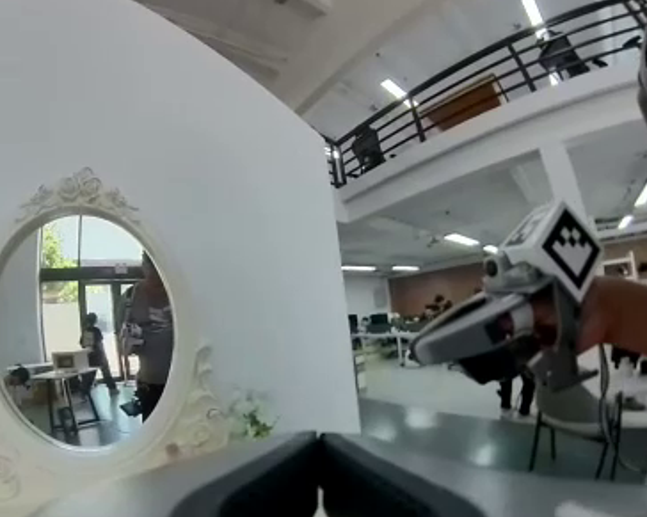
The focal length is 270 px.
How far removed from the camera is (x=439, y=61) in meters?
4.411

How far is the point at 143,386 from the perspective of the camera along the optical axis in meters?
0.537

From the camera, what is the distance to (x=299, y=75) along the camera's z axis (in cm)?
434.3

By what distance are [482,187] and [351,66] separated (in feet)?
8.569

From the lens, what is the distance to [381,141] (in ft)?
10.960

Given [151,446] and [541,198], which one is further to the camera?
[541,198]

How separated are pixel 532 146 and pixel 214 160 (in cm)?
238.9

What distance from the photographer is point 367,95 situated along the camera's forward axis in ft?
16.238

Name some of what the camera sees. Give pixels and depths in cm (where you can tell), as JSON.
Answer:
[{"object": "mirror", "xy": [79, 317]}, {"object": "flowers", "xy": [249, 420], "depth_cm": 56.8}]

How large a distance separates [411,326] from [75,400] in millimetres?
5340

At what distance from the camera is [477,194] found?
318.4cm

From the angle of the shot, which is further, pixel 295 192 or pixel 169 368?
pixel 295 192

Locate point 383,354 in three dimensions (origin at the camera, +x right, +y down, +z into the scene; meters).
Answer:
(1.252, 1.964, 5.259)

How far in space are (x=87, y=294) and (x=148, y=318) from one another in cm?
16.3

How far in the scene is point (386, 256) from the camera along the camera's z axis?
206.50 inches

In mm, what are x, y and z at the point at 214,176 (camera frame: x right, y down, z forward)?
(-345, -269, 819)

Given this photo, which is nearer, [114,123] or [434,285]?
[114,123]

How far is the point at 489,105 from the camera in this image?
2375 mm
